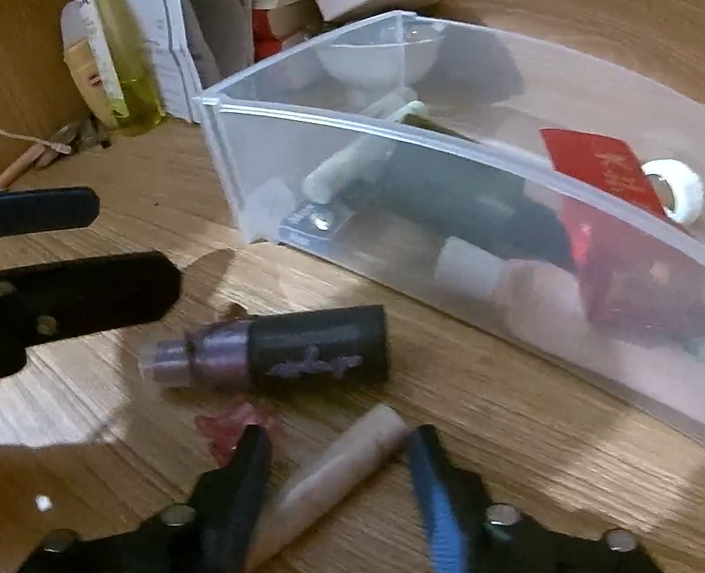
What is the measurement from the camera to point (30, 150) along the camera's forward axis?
0.320 metres

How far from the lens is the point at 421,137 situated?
10.4 cm

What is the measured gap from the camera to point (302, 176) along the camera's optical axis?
0.144 metres

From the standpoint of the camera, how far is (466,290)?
0.141 metres

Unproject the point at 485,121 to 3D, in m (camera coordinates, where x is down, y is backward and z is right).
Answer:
(-0.109, -0.243, 0.086)

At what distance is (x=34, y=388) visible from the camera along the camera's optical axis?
14.7cm

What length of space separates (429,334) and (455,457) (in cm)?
4.9

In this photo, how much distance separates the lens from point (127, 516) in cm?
10.9

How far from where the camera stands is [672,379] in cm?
10.3

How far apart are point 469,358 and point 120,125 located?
352 millimetres

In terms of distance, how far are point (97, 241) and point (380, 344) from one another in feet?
0.637

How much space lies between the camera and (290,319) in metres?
0.132

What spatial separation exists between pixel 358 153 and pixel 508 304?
7.0 cm

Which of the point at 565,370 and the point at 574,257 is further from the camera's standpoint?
the point at 565,370

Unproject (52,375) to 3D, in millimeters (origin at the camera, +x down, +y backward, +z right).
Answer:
(37, -151, -141)

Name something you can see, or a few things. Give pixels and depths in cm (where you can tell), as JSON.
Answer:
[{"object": "black-and-purple tube", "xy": [276, 348], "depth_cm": 12.4}, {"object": "pale pink tube", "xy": [336, 481], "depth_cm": 10.9}, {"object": "small red scrap", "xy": [230, 427], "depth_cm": 12.9}, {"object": "clear plastic bin", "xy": [641, 360]}]

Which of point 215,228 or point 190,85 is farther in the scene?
point 190,85

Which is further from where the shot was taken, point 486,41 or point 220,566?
point 486,41
